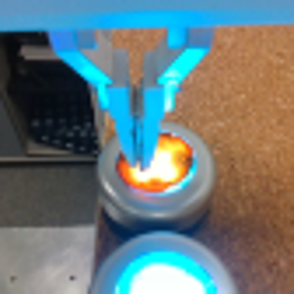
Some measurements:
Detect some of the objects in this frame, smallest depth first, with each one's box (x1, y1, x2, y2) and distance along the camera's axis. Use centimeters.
- round silver metal container: [91, 231, 238, 294]; 16.5 cm
- round silver metal container: [98, 122, 217, 231]; 18.8 cm

